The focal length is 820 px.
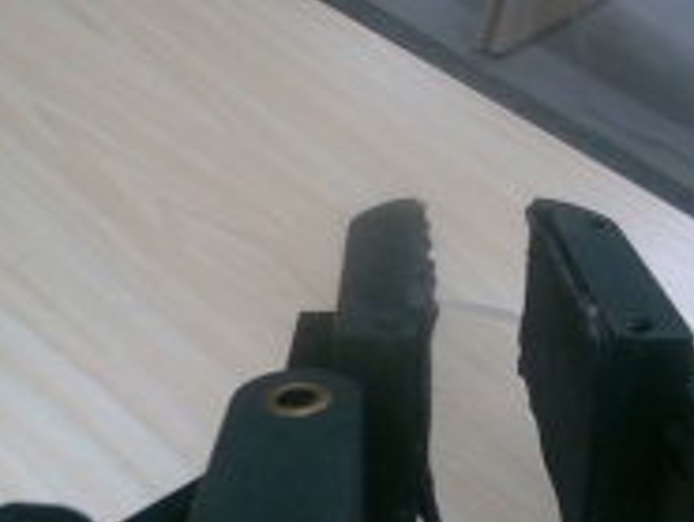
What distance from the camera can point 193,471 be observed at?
0.749ft

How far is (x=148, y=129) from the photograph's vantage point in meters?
0.326

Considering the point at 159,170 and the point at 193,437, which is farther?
the point at 159,170

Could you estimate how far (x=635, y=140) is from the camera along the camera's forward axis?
1.462 m

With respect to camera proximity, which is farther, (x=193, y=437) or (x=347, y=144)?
(x=347, y=144)

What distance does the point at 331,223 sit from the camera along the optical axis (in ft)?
1.001

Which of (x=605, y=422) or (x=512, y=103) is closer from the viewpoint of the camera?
(x=605, y=422)

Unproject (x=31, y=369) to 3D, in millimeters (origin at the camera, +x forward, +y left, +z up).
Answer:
(242, 90, -31)

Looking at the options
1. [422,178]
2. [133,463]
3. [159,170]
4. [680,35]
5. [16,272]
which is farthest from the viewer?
[680,35]

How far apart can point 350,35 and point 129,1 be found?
0.350ft

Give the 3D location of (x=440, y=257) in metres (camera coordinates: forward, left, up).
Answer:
(0.301, -0.035, 0.002)

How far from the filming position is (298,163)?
1.070 feet

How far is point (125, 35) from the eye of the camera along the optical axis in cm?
36.9

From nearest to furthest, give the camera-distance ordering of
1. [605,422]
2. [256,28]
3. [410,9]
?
[605,422], [256,28], [410,9]

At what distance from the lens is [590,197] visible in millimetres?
344

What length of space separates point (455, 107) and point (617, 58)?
4.689 ft

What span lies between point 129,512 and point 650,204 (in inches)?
9.61

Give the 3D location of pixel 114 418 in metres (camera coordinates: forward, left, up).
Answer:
(0.235, 0.064, -0.044)

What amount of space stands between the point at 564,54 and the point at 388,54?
1.346m

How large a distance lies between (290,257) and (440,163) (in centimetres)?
8.8

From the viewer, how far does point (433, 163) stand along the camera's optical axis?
341 mm

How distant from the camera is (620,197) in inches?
13.67

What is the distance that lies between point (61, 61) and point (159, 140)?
6.4 cm
